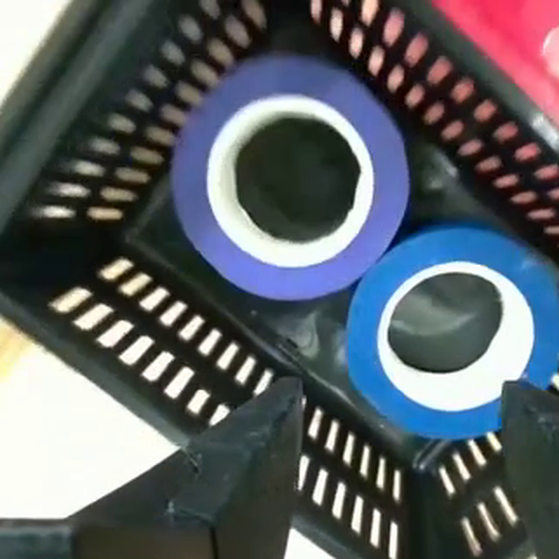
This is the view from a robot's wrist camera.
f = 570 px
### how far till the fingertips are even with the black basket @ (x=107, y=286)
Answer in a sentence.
In the pointing direction, the distance still to close between the jaws and the black basket @ (x=107, y=286) is 54mm.

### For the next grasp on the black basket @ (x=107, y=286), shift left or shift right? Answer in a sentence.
To reach the black basket @ (x=107, y=286), the hand has to go left.

